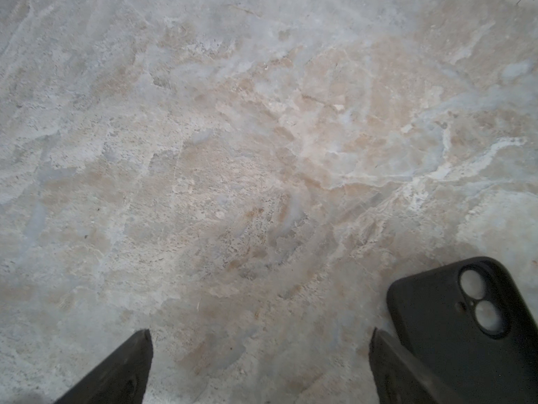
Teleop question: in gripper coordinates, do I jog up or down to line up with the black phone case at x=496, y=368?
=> Down
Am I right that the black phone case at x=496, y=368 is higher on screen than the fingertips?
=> No
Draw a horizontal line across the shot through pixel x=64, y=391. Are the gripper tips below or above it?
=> Above
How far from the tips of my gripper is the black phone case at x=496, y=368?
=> Approx. 14.6cm
